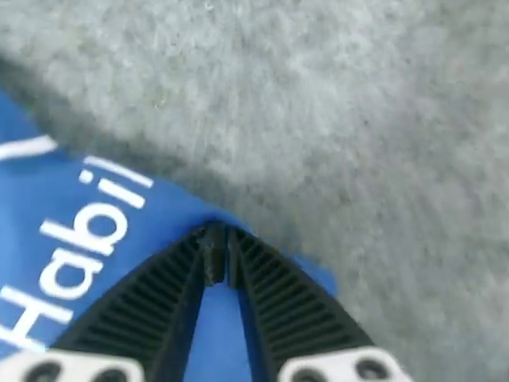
Width of the white lettering at column 67, row 257 please. In millimeters, please. A rough figure will do.
Approx. 13 mm.
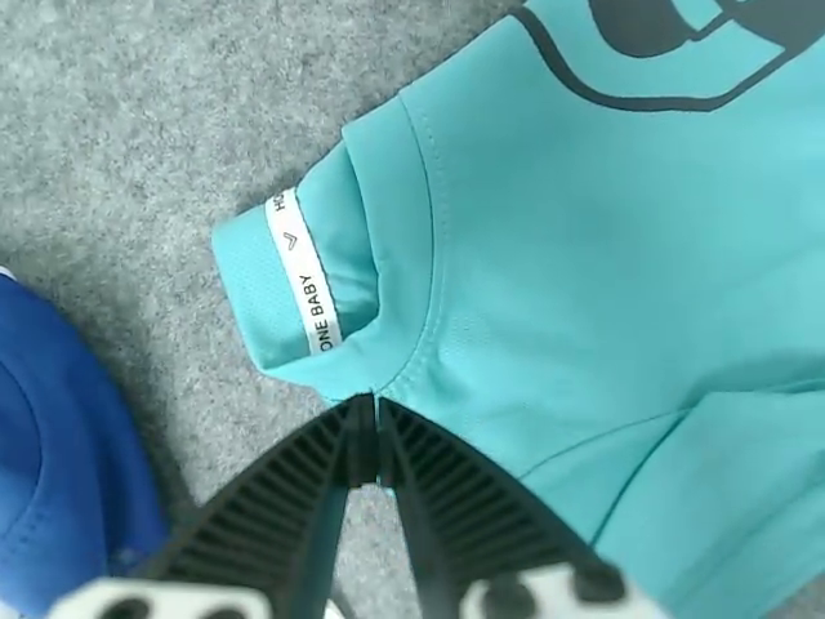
Width of the label at column 306, row 290 please. In millimeters, please. A rough figure will do.
Approx. 10 mm.
